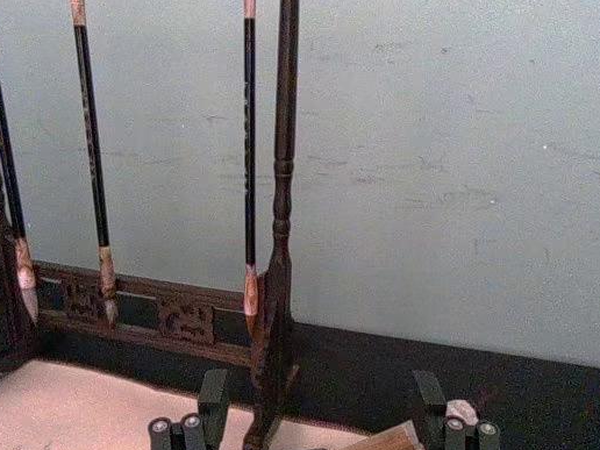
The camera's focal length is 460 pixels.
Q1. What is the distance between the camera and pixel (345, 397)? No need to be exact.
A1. 15 in.

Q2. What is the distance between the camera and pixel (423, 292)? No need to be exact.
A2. 18 in.

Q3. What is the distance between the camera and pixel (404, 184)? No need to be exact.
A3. 17 in.

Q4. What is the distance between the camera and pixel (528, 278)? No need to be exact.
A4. 17 in.

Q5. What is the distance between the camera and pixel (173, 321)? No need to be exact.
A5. 14 in.

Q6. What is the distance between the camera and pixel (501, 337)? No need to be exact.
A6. 18 in.

